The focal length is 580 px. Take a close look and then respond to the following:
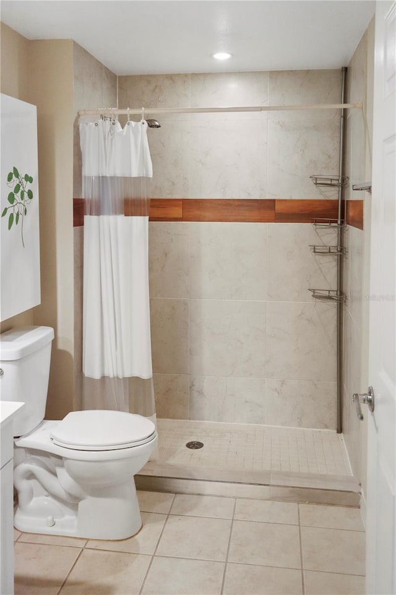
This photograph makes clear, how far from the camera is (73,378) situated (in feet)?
10.4

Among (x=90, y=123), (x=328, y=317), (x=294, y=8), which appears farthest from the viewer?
(x=328, y=317)

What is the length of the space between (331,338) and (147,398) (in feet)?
4.20

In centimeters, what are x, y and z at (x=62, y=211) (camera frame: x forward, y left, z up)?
(307, 72, 45)

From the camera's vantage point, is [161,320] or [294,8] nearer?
[294,8]

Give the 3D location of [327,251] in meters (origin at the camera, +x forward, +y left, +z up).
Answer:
(3.65, -0.81, 0.29)

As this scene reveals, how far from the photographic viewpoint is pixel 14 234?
269 centimetres

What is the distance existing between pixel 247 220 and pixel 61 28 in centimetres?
155

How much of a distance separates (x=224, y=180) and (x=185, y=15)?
49.5 inches

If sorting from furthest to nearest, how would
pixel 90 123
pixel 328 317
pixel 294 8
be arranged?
1. pixel 328 317
2. pixel 90 123
3. pixel 294 8

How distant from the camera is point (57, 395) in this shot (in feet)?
10.5

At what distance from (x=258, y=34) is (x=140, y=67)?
3.11 feet

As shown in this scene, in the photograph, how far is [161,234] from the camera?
3.82 m

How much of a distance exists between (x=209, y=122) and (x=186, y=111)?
732mm

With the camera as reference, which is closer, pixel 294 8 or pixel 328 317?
pixel 294 8

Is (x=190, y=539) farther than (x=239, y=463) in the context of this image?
No

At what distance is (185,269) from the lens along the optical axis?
3826 millimetres

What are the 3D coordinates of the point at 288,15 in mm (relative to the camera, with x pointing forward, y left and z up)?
(2578, -402, 1248)

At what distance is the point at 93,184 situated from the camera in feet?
10.1

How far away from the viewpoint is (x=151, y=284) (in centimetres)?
388

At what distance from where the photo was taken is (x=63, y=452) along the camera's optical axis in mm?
2570

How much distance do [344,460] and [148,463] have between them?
113 cm

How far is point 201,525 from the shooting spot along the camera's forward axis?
278 centimetres
